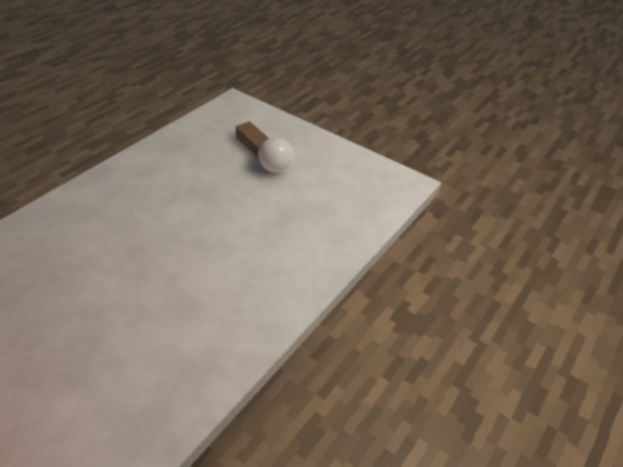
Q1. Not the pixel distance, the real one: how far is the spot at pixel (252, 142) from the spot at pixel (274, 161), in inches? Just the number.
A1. 4

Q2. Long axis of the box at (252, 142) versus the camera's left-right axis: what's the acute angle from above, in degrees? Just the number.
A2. 54

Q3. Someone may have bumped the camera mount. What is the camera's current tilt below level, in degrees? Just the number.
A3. 45

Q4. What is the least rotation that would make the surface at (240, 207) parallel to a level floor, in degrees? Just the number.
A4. 0

